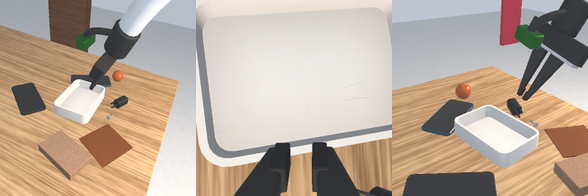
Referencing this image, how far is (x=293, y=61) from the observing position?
0.685 ft

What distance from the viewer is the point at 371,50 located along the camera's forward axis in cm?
21.8

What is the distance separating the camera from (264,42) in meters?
0.206

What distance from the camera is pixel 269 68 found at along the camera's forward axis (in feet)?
0.676

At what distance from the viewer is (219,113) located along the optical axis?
0.656 ft

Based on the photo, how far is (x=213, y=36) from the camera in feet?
0.662
